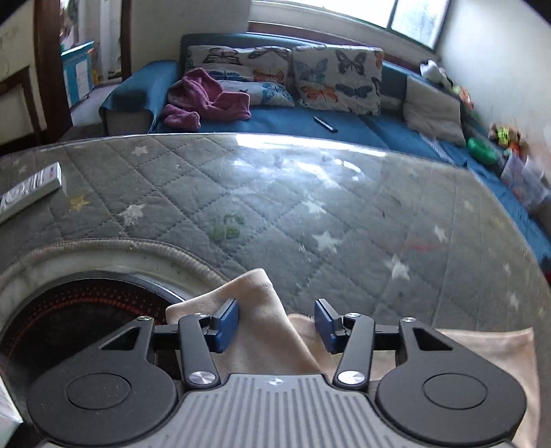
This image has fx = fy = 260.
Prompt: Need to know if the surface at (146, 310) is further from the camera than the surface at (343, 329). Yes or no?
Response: Yes

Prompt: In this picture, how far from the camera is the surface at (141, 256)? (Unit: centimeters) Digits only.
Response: 18

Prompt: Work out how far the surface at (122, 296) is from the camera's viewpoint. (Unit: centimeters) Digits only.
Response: 15

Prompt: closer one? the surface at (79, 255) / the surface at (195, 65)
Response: surface at (79, 255)

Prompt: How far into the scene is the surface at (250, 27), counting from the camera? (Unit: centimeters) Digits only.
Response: 130

